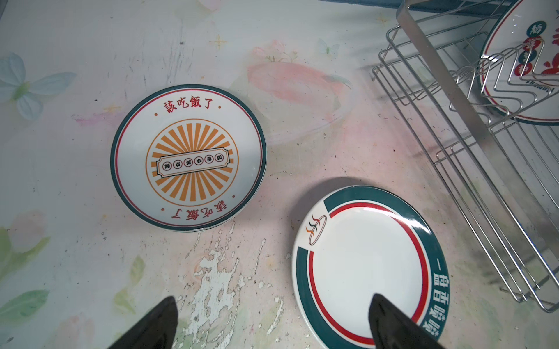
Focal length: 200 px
Which side of the frame should the arm head for if it wants to avoid the teal-banded plate at pixel 367,247: left or right? left
If I push the teal-banded plate at pixel 367,247 from its left side, will it move away from the centre or toward the centre of the photo? away from the centre
